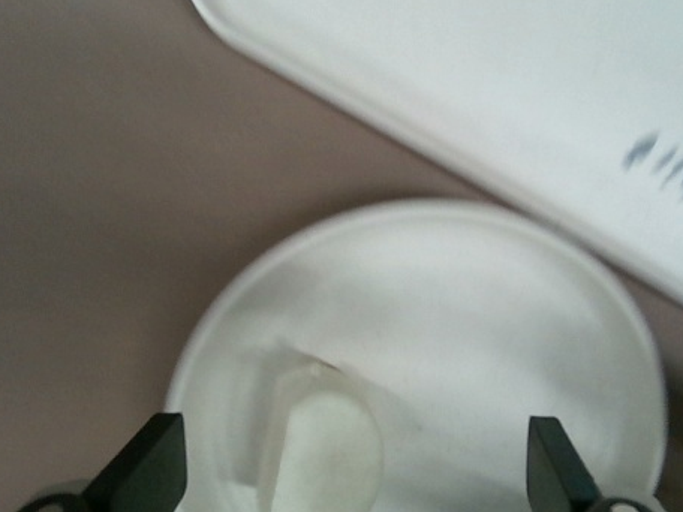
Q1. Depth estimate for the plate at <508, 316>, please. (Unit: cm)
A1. 23cm.

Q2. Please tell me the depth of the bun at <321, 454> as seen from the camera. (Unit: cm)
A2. 22cm.

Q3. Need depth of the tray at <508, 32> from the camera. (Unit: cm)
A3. 20cm.

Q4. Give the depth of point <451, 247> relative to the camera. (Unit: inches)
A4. 9in.

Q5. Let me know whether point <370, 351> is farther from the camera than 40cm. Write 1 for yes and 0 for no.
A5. 0

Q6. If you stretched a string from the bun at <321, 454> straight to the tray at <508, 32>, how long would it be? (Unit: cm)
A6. 17cm.

